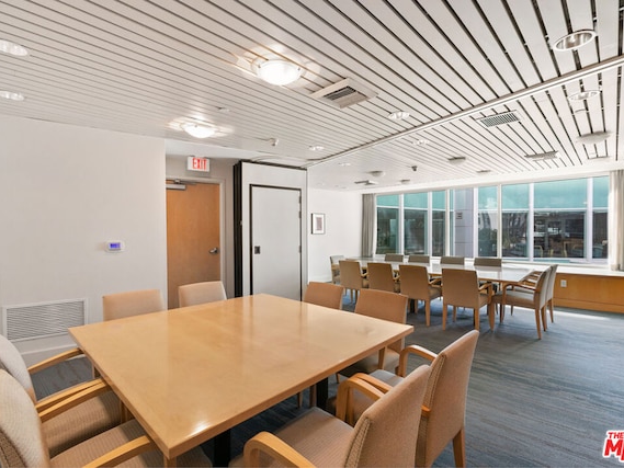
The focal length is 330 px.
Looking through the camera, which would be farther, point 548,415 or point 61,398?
point 548,415

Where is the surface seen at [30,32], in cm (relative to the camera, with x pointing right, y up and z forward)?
(-159, 114, 181)

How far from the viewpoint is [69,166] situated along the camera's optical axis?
3.44 meters

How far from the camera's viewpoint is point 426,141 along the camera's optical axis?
4.28 m

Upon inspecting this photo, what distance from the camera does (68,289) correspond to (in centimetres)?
344

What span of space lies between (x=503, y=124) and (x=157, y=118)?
3.66 m

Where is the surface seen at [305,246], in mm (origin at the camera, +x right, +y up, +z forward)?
(-130, -226, 6088)

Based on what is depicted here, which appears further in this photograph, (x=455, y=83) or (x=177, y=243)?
(x=177, y=243)

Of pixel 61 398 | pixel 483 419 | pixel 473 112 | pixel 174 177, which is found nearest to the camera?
pixel 61 398

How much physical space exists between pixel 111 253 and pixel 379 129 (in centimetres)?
340

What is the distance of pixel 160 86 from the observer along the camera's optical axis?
252cm

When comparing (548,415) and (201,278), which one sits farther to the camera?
(201,278)

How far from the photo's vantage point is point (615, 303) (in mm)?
5683

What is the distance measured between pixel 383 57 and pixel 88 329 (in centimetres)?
265

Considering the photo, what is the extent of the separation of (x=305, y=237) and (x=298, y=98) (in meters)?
3.49

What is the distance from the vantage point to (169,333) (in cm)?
200

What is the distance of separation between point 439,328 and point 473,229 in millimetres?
4321

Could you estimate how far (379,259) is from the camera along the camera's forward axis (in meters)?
8.59

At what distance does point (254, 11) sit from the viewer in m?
1.70

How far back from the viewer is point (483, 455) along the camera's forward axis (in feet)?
6.73

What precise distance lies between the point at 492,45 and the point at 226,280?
4.74 meters

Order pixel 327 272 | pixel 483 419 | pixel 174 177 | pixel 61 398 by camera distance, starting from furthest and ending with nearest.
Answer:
pixel 327 272
pixel 174 177
pixel 483 419
pixel 61 398

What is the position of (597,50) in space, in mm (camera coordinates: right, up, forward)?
(1803, 1160, 2107)
